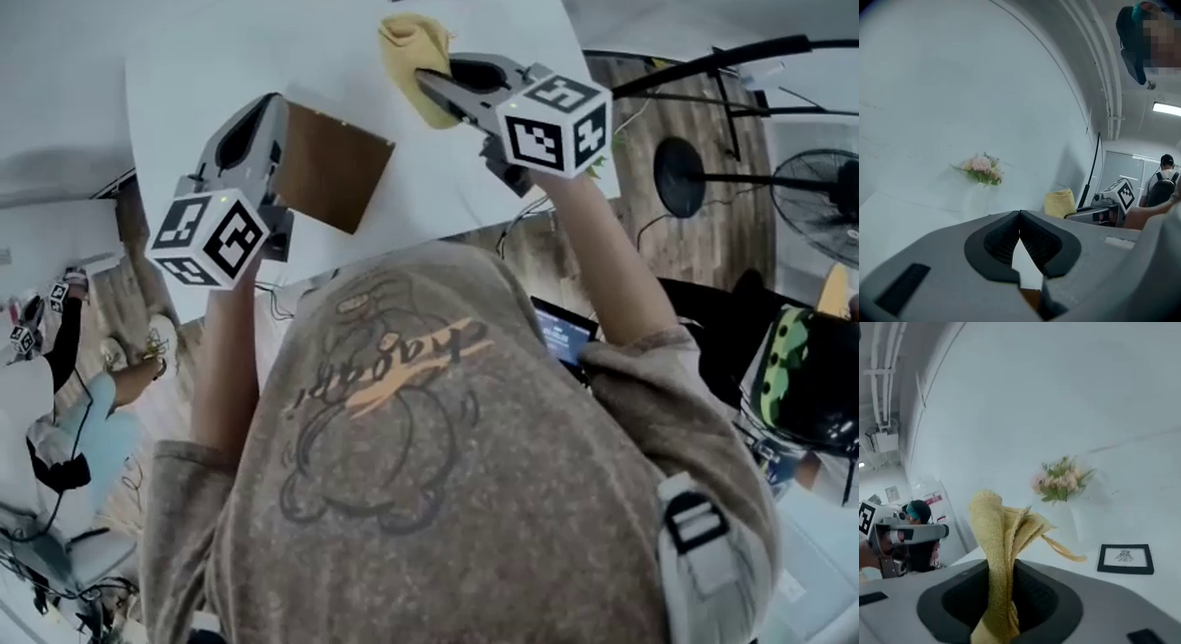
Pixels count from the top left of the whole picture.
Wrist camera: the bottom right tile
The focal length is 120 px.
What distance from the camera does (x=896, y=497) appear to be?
10.726ft

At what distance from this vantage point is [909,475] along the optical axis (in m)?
2.830

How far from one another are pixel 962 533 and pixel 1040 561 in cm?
107.3

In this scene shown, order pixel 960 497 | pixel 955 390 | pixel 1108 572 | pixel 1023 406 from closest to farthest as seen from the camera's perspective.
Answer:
pixel 1108 572
pixel 1023 406
pixel 955 390
pixel 960 497

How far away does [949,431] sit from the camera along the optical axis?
2.755ft

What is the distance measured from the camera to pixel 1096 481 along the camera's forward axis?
370 millimetres

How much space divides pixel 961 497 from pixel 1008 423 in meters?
0.732

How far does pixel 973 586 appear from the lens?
0.204 feet

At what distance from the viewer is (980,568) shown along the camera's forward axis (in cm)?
7.5

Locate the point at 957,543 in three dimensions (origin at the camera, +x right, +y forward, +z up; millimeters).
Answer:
(-653, 1113, -639)

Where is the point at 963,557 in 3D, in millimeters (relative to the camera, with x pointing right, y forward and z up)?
(-271, 508, -369)

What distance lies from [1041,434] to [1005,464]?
0.714 feet

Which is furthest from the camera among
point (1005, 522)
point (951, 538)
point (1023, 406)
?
point (951, 538)

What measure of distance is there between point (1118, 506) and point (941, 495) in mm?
1407

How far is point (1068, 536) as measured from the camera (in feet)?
1.516

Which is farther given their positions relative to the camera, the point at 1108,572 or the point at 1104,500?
the point at 1104,500

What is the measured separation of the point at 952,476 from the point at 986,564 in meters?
1.056

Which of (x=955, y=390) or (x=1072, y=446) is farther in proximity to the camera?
(x=955, y=390)

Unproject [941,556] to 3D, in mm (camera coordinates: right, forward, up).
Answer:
(-775, 971, -730)

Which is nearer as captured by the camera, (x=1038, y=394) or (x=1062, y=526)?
(x=1038, y=394)

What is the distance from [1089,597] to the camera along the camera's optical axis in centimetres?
4.0

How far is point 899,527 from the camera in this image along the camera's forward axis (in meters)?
0.148

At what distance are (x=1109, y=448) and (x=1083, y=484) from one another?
13.2 cm
